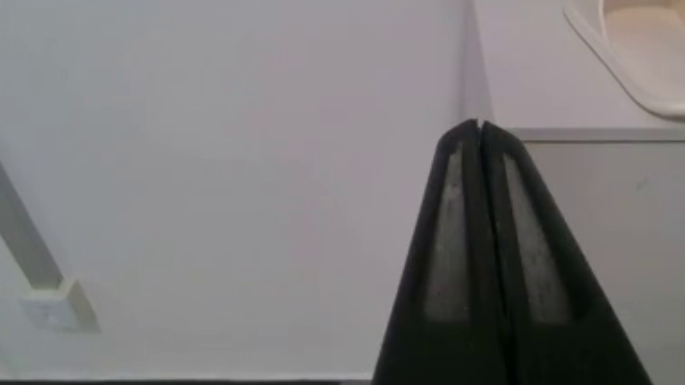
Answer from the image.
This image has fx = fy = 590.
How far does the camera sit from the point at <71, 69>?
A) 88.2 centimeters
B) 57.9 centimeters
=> B)
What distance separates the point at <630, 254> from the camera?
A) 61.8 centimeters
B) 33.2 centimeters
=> B)
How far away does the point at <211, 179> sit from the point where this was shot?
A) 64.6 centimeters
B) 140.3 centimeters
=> A)
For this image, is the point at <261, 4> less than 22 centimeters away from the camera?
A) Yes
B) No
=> B)
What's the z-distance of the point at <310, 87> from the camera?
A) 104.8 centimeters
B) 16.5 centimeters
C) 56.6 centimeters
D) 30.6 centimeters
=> C)
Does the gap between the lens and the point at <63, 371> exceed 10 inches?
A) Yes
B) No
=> A)
